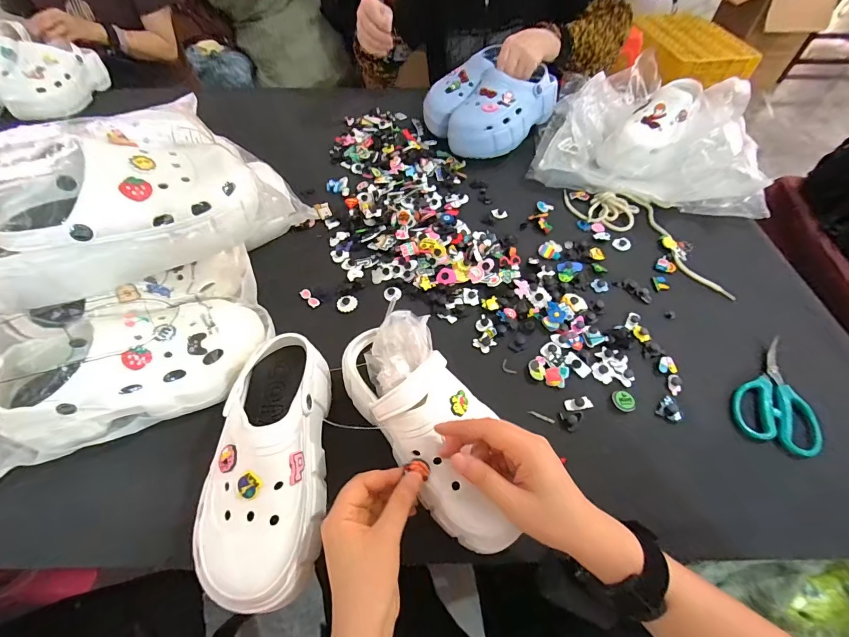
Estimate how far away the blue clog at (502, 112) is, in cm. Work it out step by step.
Edges: (455, 155), (545, 66)
True size ≈ 24.6 cm
Apparent size = sqrt((545 - 455)^2 + (155 - 66)^2) = 127 px
Focal length ≈ 370 px
Distance = focal length * true size / apparent size = 370 * 24.6 / 127 = 71.7 cm
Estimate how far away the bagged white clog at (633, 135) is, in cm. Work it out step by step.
Edges: (540, 136), (769, 179)
True size ≈ 43.3 cm
Apparent size = sqrt((769 - 540)^2 + (179 - 136)^2) = 233 px
Distance = focal length * true size / apparent size = 370 * 43.3 / 233 = 68.8 cm
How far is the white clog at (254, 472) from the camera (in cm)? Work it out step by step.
Edges: (285, 333), (247, 614)
True size ≈ 27.1 cm
Apparent size = sqrt((285 - 247)^2 + (614 - 333)^2) = 284 px
Distance = focal length * true size / apparent size = 370 * 27.1 / 284 = 35.3 cm
